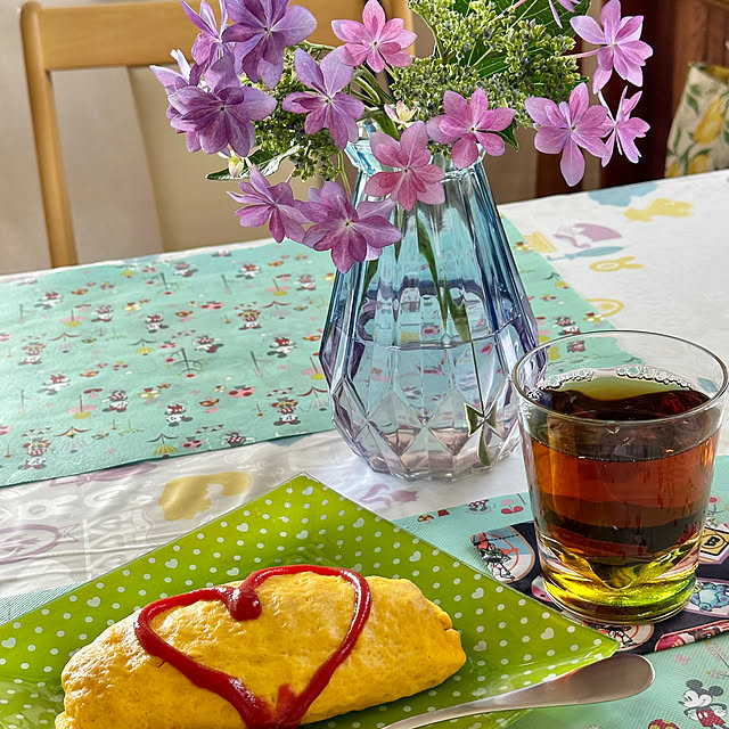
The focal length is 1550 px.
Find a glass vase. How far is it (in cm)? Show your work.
Position in the image: (429, 336)
Opposite edges: (418, 477), (443, 165)
Size in pixels = sqrt((443 - 418)^2 + (477 - 165)^2) = 313 px
Actual size: about 16.0 cm
Depth = focal length * actual size / size in pixels = 1550 * 16.0 / 313 = 79.2 cm
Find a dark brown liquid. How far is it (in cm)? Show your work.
Position in the image: (619, 484)
Opposite edges: (598, 600), (637, 379)
Size in pixels = sqrt((637 - 598)^2 + (600 - 379)^2) = 224 px
Actual size: about 9.7 cm
Depth = focal length * actual size / size in pixels = 1550 * 9.7 / 224 = 67.1 cm
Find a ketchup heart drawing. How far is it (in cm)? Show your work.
Position in the image: (251, 611)
Opposite edges: (144, 647), (355, 640)
Size in pixels = sqrt((355 - 144)^2 + (647 - 640)^2) = 211 px
Actual size: about 8.7 cm
Depth = focal length * actual size / size in pixels = 1550 * 8.7 / 211 = 63.9 cm
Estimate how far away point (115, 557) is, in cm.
78.8
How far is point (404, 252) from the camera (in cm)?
76.9
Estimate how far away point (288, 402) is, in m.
0.94
